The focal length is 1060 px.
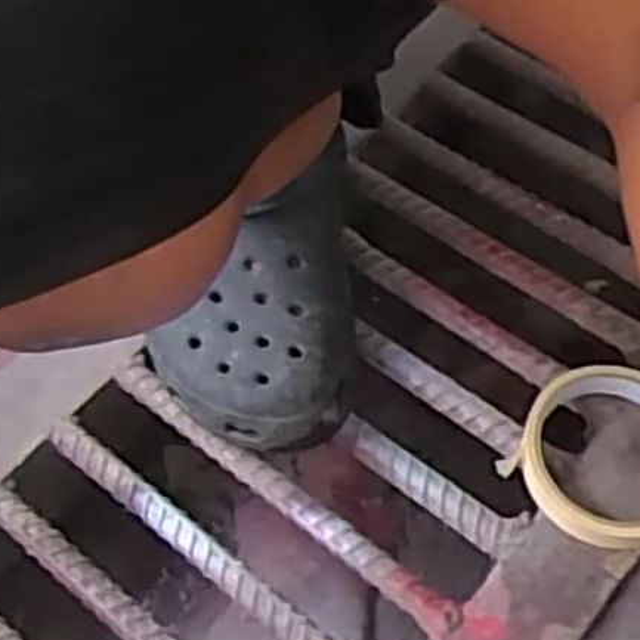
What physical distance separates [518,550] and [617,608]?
53 millimetres

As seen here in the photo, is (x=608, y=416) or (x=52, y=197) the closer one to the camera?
(x=52, y=197)

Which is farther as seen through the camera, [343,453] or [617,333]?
[343,453]

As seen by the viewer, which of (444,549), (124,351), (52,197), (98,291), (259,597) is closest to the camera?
(52,197)

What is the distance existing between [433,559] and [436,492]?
0.447ft

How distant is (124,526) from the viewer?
0.663 m

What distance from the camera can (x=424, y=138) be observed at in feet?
2.198

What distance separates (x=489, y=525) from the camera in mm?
539

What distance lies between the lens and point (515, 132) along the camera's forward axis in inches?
26.96

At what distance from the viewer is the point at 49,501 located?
612 millimetres

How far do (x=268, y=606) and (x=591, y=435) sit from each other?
0.195 meters

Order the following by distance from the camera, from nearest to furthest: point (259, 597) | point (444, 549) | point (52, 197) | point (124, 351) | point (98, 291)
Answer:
1. point (52, 197)
2. point (98, 291)
3. point (259, 597)
4. point (124, 351)
5. point (444, 549)

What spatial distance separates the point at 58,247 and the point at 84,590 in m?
0.361

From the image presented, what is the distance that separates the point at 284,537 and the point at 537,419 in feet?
0.644

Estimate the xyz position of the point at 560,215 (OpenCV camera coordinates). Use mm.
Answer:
(146, -64, 642)

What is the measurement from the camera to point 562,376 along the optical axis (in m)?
0.570

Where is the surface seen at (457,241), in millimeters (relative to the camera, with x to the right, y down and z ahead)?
(83, -47, 636)

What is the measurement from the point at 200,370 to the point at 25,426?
0.107 m

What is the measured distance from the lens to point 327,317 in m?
0.554

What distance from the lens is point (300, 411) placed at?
20.92 inches

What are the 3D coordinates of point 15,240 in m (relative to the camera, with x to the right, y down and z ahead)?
(-0.059, -0.016, 0.204)

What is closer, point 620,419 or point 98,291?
point 98,291

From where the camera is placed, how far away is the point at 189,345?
0.553 meters
